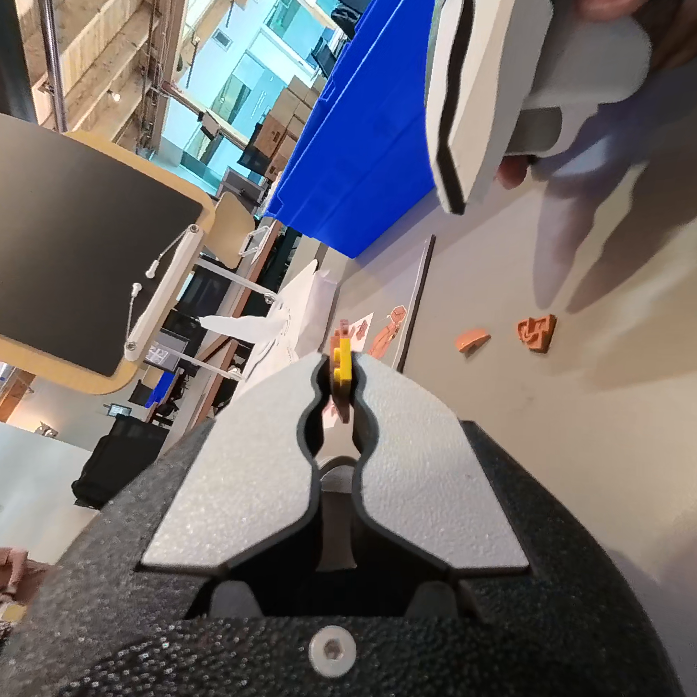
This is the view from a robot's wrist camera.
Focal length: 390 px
From the viewpoint of this photo, pixel 212,394 is 1.64 meters away.
Taking depth into account, pixel 279,122 and pixel 170,238 are 2.40 meters apart.
From the viewpoint of this photo, pixel 279,122 is 2.61 meters away.
The real-world distance between pixel 635,262 and pixel 176,325 is approximately 2.73 meters.
The front-to-back separation from pixel 70,273 back to pixel 276,151 is 2.23 meters.
